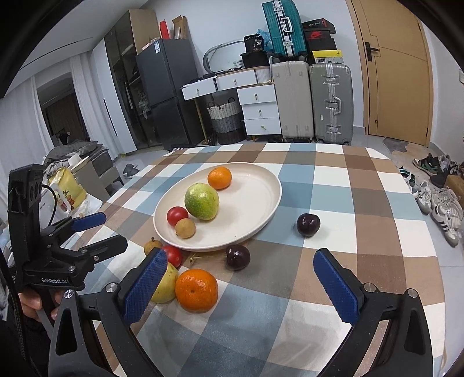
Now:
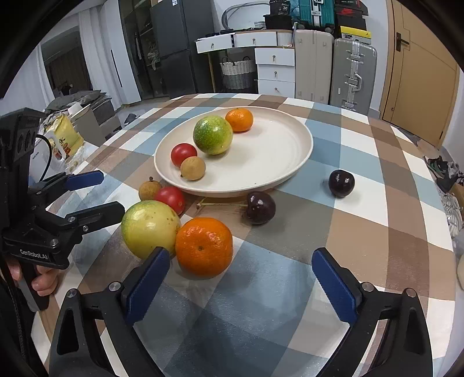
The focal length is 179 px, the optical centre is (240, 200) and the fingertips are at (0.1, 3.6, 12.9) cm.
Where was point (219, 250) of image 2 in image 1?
[206, 291]
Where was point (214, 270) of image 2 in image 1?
[204, 306]
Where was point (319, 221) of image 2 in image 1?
[290, 260]
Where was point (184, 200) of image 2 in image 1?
[180, 255]
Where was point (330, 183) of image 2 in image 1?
[298, 226]
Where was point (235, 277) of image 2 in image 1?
[222, 310]
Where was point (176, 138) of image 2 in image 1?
[170, 199]
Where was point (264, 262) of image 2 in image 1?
[245, 298]
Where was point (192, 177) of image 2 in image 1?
[185, 236]
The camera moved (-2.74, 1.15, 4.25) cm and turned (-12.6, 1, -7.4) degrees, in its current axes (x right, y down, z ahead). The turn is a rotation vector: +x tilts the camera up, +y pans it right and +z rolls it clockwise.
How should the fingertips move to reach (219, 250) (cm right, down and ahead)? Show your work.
In image 1: (206, 291)
Lens distortion: too large to triangulate
Depth ~ 11.1 cm
Right of the camera = (x - centre x) * depth / focal length = (219 - 240) * 11.1 / 179 = -1.3 cm
Down from the camera = (y - centre y) * depth / focal length = (250 - 200) * 11.1 / 179 = 3.1 cm
Offset = (right, down, depth) - fingertips = (-1.3, 3.1, 11.1) - (0.1, 3.6, 12.9) = (-1.4, -0.5, -1.8) cm
Between the fingers? yes
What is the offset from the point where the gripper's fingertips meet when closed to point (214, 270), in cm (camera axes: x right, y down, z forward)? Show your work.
In image 1: (204, 306)
Lens distortion: too large to triangulate
Depth ~ 11.0 cm
Right of the camera ~ -1.7 cm
Down from the camera ~ 4.6 cm
Offset = (right, down, depth) - fingertips = (-1.7, 4.6, 11.0) - (0.1, 3.6, 12.9) = (-1.8, 1.0, -1.9) cm
Between the fingers? yes
